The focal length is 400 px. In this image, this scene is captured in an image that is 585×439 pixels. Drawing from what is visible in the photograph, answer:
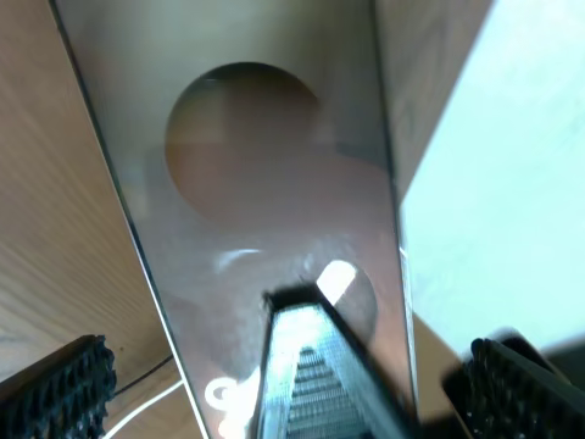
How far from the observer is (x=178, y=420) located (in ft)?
2.66

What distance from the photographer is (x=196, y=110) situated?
0.10m

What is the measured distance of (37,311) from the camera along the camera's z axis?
28.6cm

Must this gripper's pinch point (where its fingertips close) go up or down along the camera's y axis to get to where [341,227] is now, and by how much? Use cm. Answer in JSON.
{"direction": "up", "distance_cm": 3.2}

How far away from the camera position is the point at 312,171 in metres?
0.10

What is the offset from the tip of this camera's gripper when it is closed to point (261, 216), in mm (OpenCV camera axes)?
(-9, -35, 14)

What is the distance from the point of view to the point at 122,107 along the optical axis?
0.325 ft

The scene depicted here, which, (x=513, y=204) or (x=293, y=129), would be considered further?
(x=513, y=204)

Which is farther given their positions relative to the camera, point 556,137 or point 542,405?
point 556,137

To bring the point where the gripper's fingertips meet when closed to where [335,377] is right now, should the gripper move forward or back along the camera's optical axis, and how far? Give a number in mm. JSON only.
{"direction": "forward", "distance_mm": 29}

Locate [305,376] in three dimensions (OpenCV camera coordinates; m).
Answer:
(0.004, 0.049, 0.124)

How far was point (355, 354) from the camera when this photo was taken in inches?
4.81

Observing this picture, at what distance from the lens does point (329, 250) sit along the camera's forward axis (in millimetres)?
114

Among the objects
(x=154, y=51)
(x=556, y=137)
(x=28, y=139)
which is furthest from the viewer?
(x=556, y=137)

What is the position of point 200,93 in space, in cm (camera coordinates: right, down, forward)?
(-2.3, -3.1, 9.8)

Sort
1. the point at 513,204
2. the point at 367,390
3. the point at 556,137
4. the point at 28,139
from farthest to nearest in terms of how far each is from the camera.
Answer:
the point at 513,204, the point at 556,137, the point at 28,139, the point at 367,390

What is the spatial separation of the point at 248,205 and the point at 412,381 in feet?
0.28

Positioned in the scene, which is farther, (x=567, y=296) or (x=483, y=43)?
(x=567, y=296)

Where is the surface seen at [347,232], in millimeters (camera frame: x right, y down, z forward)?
(16, 4, 112)

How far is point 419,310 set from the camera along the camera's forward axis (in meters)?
1.01

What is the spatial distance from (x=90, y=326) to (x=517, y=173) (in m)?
0.54

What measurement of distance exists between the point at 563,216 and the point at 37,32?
0.58 meters

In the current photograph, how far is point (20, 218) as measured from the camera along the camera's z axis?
21.9 cm

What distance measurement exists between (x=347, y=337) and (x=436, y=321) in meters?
0.94

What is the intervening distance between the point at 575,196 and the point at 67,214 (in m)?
0.54

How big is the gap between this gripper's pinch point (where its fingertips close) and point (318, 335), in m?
0.03

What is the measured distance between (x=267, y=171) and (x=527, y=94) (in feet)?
1.53
